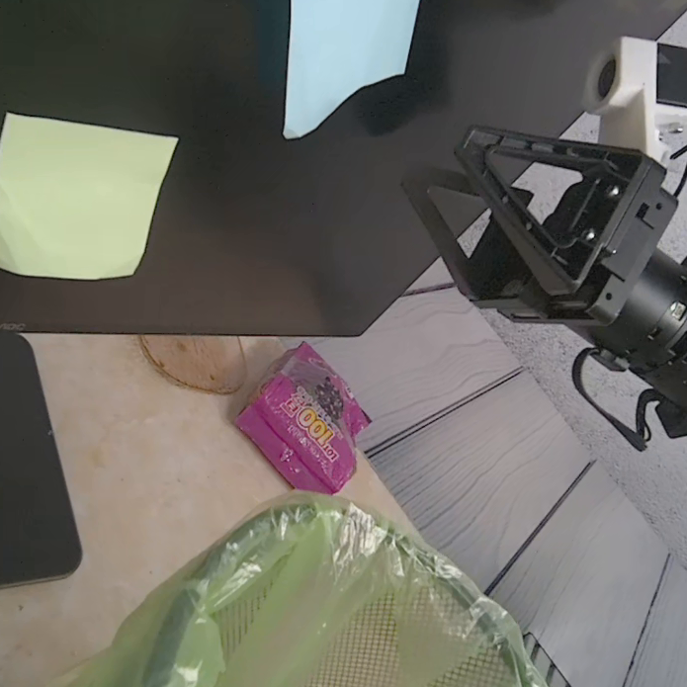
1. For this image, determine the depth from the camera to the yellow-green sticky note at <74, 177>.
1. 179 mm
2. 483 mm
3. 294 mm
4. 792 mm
3
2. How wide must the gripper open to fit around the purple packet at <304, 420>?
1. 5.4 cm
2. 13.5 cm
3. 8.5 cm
2
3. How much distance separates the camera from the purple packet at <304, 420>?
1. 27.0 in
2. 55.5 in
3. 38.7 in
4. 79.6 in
1
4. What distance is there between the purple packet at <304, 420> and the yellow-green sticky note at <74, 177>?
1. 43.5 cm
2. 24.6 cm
1
